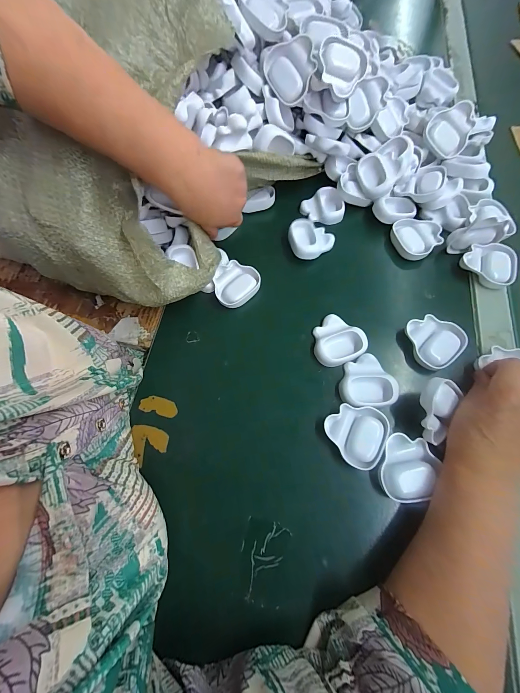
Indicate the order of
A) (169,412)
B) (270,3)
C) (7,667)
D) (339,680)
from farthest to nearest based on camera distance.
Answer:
1. (270,3)
2. (169,412)
3. (339,680)
4. (7,667)

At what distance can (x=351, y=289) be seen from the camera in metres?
0.38

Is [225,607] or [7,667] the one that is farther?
[225,607]

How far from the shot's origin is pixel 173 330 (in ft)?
1.23

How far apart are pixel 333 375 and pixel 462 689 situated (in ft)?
0.80

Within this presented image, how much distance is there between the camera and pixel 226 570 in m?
0.27

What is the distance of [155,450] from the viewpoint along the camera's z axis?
1.028 ft

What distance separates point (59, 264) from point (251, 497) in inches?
13.20

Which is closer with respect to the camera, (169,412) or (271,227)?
(169,412)

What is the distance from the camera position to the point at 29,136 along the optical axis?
0.27 meters

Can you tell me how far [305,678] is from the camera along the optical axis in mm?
201

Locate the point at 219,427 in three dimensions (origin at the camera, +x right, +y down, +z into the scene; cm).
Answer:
(-4.7, 9.3, 32.2)

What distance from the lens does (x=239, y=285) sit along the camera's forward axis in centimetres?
37.2

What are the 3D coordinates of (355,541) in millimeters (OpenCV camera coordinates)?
(92, 187, 268)

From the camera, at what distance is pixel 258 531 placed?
28.0cm

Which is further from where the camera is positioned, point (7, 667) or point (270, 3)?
point (270, 3)

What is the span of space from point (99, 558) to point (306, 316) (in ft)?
1.00

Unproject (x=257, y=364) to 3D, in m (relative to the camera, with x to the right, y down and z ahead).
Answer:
(-0.003, 0.023, 0.350)

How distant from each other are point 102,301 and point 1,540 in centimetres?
30.5

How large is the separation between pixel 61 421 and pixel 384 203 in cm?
44.7

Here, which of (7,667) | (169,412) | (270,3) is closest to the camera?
(7,667)

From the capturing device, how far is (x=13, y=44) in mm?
183

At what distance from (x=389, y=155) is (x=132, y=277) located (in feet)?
1.24
